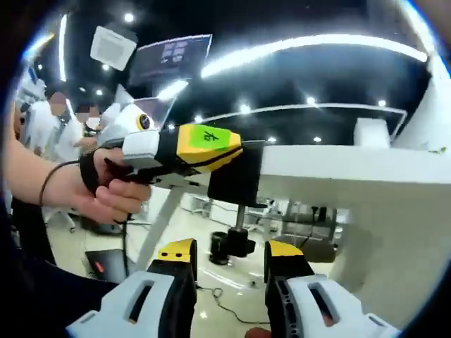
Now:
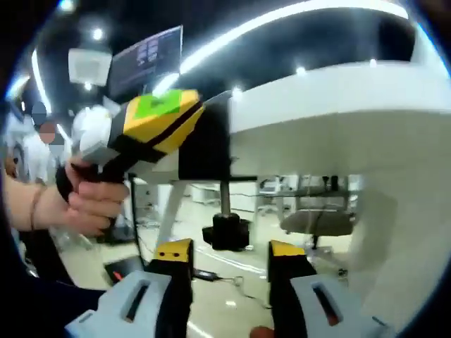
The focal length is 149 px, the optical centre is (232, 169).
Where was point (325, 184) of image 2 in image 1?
[314, 213]
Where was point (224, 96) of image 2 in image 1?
[259, 143]
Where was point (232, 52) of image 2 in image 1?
[250, 69]
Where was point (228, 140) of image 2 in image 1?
[258, 178]
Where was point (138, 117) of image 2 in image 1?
[192, 145]
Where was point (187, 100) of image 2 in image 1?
[235, 142]
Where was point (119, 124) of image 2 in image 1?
[170, 144]
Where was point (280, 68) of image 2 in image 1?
[292, 93]
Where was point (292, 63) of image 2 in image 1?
[305, 90]
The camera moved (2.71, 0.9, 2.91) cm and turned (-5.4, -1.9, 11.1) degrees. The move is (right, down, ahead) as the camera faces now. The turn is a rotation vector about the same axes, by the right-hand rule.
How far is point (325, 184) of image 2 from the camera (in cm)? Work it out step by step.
In image 1: (314, 213)
Lens distortion: too large to triangulate
Depth ≈ 55.0 cm
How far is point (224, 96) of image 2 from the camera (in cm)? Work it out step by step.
In image 1: (259, 143)
Lens distortion: too large to triangulate
Depth ≈ 8.3 cm
